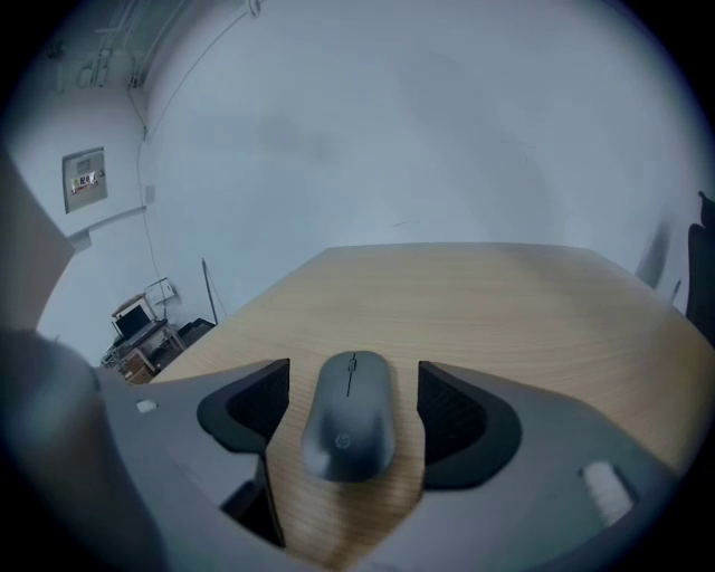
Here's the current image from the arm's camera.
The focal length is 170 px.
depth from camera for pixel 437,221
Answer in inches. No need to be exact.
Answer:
Maybe 18 in.
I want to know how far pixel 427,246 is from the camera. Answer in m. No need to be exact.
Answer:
About 0.47 m from the camera.
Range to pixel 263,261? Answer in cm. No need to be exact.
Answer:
About 76 cm.
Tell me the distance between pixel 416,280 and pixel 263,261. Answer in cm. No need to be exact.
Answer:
It comes to 72 cm.
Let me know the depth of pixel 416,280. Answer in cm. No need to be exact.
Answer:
Somewhere near 30 cm.
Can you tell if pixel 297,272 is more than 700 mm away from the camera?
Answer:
nope
